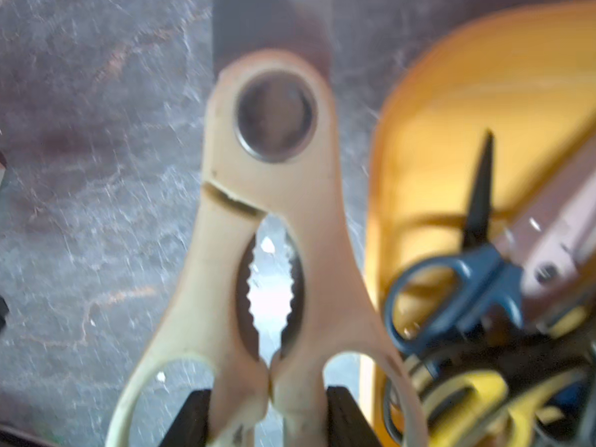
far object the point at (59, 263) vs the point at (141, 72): the point at (59, 263)
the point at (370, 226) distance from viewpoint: 15.6 centimeters
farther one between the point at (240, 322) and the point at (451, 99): the point at (451, 99)
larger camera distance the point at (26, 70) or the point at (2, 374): the point at (2, 374)
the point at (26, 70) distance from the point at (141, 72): 11.6 centimeters
